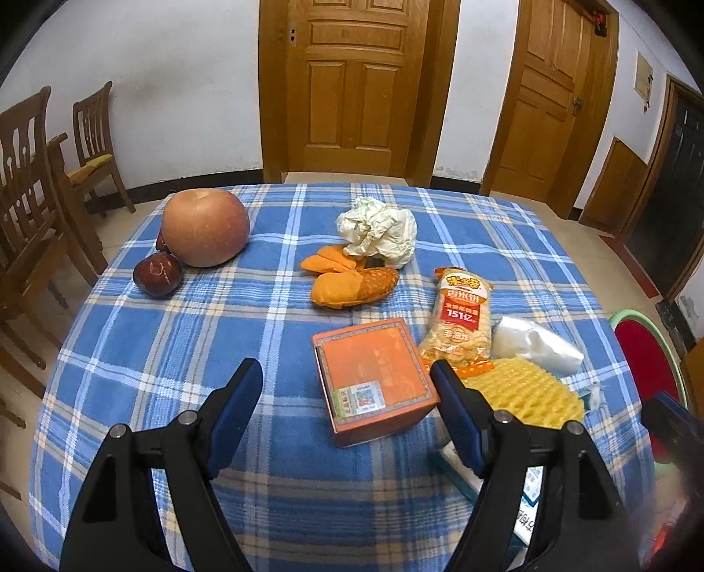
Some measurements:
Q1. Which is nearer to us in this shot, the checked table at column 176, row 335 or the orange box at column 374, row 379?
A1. orange box

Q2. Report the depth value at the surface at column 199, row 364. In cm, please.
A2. 15.0

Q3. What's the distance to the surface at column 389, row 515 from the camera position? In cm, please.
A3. 10.0

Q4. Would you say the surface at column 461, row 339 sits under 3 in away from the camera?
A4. no

